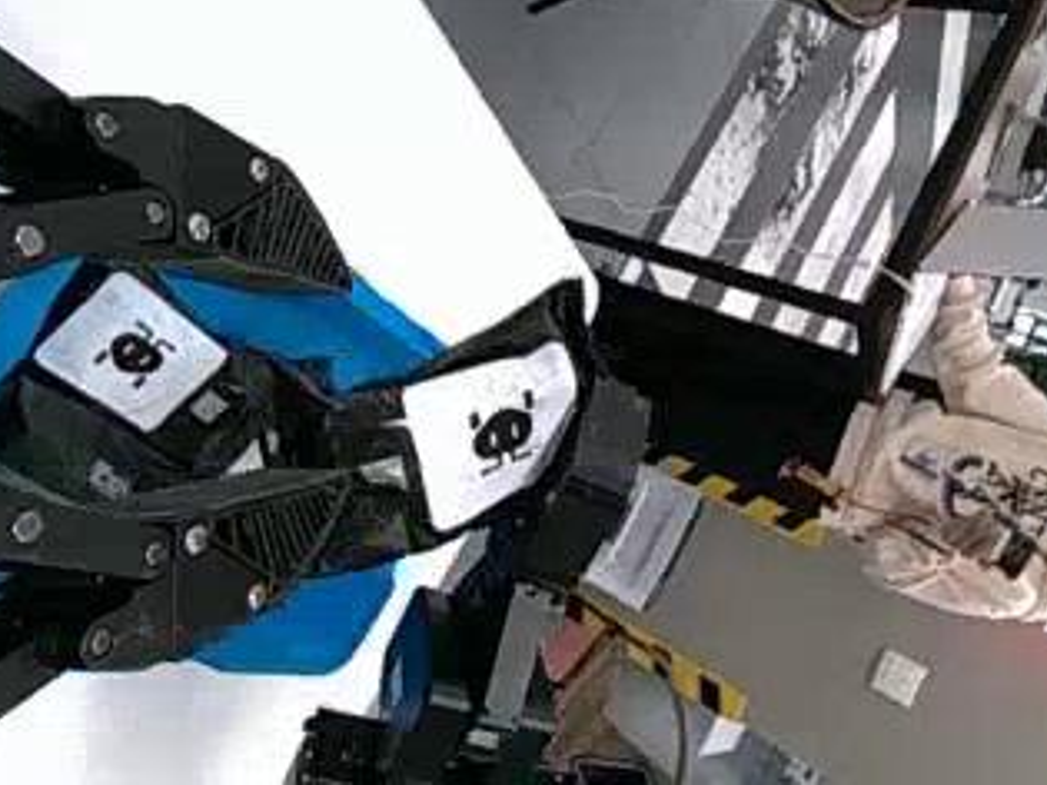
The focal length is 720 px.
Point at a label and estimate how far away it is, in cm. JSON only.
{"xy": [124, 350], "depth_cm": 34.9}
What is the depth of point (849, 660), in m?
2.18
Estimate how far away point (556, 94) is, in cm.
176.9
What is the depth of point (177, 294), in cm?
40.4
